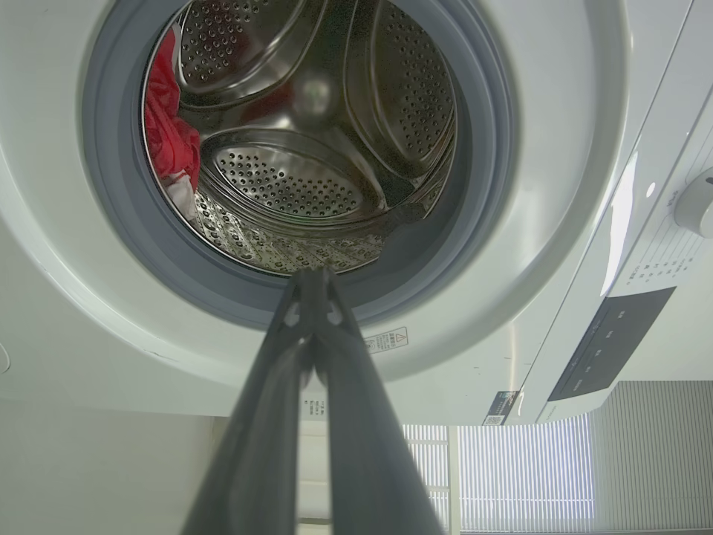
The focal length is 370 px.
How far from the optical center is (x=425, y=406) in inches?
17.29

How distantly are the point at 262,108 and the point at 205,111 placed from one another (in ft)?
0.34

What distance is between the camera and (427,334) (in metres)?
0.40

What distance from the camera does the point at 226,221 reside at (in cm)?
66.9

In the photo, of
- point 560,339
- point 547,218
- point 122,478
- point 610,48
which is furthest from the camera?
point 122,478

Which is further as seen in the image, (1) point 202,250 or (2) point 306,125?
(2) point 306,125

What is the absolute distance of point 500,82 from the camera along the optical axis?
26.6 cm

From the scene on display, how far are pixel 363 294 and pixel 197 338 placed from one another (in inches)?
7.53

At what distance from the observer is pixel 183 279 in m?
0.35

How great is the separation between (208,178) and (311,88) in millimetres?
258

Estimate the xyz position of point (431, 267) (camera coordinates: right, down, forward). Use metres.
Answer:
(0.070, 0.000, 0.352)

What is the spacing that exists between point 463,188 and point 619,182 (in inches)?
4.56

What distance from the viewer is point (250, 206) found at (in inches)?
27.90

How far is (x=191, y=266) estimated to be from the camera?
0.36m

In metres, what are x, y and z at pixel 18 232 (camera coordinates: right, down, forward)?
(-0.305, -0.031, 0.296)

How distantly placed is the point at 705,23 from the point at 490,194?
6.69 inches

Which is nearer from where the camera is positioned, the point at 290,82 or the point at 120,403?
the point at 120,403

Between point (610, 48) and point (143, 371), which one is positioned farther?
point (143, 371)

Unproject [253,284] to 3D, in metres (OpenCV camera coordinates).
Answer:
(-0.117, 0.019, 0.408)

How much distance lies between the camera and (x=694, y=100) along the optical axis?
268 mm

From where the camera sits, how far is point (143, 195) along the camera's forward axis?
1.109 ft

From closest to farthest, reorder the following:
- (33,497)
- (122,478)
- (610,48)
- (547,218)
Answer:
(610,48), (547,218), (33,497), (122,478)

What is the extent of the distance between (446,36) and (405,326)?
26.3cm
